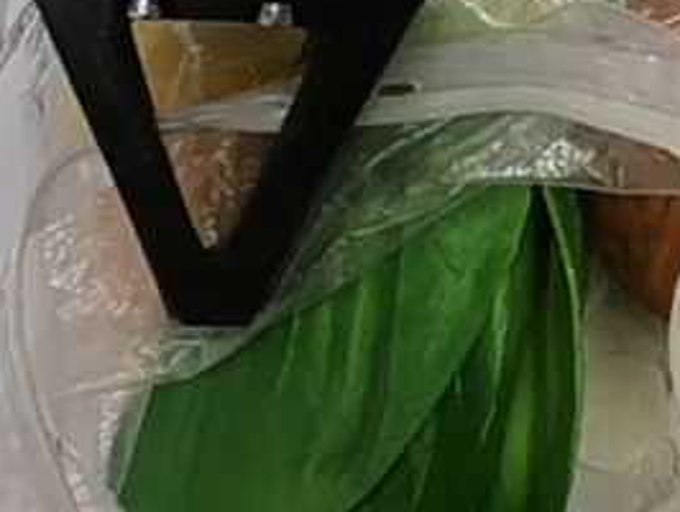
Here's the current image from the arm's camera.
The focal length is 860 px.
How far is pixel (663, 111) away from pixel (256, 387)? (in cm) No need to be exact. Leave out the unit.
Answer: 9
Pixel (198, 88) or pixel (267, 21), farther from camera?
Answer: pixel (198, 88)
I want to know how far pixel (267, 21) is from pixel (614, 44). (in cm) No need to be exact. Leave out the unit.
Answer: 6
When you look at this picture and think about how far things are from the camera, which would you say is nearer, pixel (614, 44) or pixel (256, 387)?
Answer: pixel (614, 44)
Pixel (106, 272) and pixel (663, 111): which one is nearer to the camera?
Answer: pixel (663, 111)
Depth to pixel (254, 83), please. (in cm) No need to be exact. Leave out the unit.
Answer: 16
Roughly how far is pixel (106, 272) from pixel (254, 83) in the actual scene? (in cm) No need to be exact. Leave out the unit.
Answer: 5
